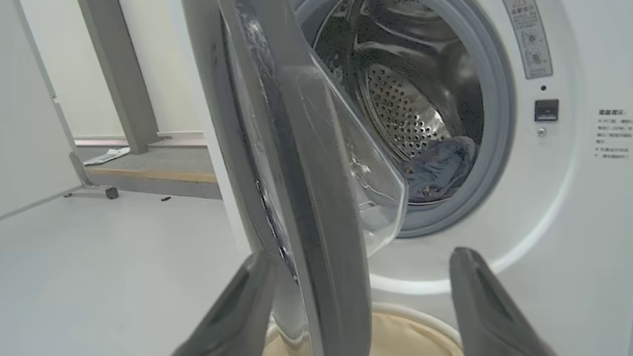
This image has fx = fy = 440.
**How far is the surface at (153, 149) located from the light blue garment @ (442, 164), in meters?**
approx 2.082 m

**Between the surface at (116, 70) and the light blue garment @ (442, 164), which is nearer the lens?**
Closer: the light blue garment @ (442, 164)

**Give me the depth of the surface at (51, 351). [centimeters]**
That's 106.6 cm.

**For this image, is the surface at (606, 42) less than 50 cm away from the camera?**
yes

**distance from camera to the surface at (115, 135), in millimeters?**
Roughly 2530 mm.

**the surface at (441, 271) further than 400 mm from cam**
yes

